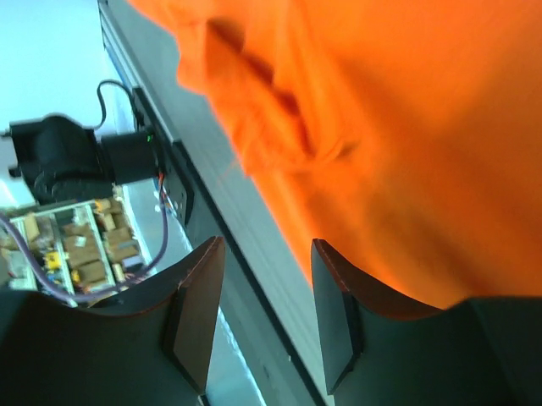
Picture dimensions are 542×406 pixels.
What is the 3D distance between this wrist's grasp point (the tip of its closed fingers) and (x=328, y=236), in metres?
0.040

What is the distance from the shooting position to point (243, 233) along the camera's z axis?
11.04 inches

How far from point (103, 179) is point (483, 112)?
363mm

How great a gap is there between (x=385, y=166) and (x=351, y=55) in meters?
0.045

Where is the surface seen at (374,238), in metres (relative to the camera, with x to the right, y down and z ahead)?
(0.045, 0.016, 0.147)

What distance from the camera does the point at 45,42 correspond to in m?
0.546

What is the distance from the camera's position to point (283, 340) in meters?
0.263

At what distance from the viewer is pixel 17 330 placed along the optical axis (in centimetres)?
3.4

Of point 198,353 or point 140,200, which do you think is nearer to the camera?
point 198,353

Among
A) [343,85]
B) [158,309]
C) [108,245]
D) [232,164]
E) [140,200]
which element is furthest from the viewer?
[108,245]

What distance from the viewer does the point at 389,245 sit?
14.1 cm

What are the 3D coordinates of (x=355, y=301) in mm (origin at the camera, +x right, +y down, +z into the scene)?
(19, 22, 74)

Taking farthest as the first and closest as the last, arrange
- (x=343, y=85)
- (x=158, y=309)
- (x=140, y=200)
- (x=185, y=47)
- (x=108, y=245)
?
(x=108, y=245) > (x=140, y=200) > (x=185, y=47) > (x=343, y=85) > (x=158, y=309)

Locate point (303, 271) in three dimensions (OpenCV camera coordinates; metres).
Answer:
(0.019, 0.043, 0.205)

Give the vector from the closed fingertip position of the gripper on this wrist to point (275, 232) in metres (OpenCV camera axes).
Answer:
(0.005, 0.002, 0.080)

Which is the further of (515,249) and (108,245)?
(108,245)

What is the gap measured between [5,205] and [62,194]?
2.15 inches

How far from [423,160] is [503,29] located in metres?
0.044

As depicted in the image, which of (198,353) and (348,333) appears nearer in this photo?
(348,333)

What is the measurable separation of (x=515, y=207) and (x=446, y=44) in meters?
0.052

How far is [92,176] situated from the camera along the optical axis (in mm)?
350

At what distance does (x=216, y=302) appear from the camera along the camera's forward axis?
12.9 centimetres

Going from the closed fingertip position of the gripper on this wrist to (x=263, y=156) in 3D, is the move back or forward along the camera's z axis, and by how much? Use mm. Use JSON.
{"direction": "forward", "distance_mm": 44}

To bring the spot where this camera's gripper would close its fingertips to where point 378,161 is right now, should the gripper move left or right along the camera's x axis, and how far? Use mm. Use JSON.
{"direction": "right", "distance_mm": 45}

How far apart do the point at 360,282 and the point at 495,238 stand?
0.049 metres

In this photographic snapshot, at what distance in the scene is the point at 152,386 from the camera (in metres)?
0.070

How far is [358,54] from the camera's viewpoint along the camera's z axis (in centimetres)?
12.6
